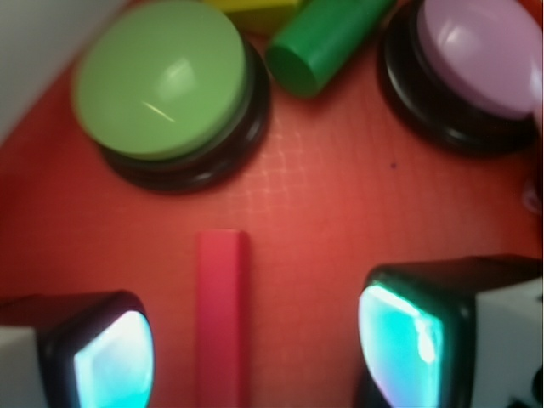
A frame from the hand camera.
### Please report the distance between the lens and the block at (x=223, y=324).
~9.7cm

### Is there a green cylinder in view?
Yes, there is.

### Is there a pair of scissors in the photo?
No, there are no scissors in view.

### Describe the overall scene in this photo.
A red surface holds a green dome-shaped button and a pinkish-purple one, both on black bases, along with a green cylinder, a long red bar and part of a yellow object. Two dark gripper fingers with glowing blue-green tips reach in from the lower left and lower right.

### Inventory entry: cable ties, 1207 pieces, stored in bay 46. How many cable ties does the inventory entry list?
The entry lists 1207 pieces.

